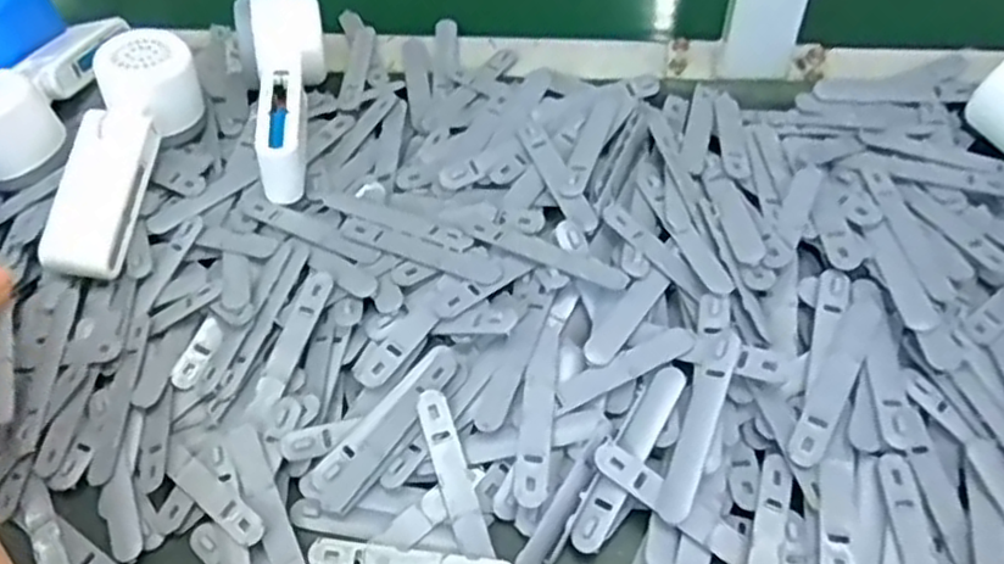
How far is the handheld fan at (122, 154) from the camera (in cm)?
48.5
